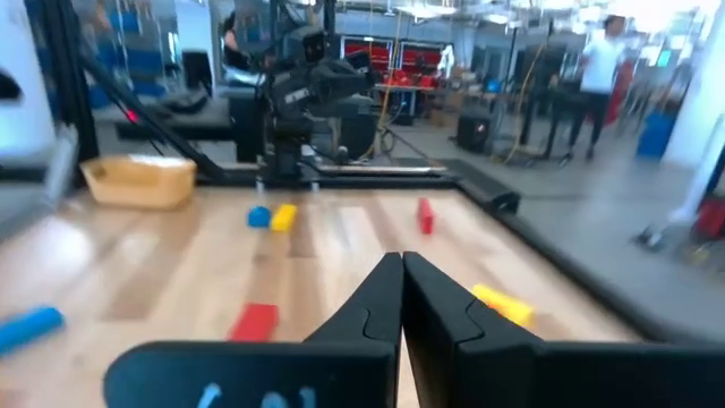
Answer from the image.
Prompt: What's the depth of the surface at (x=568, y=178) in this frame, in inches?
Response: 172.4

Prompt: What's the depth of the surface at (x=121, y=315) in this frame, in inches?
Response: 14.1

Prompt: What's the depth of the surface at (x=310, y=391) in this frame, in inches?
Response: 1.5

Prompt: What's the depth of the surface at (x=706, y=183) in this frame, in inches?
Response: 121.0

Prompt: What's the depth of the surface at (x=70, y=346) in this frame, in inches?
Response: 12.4

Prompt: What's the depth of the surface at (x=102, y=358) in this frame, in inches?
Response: 12.1

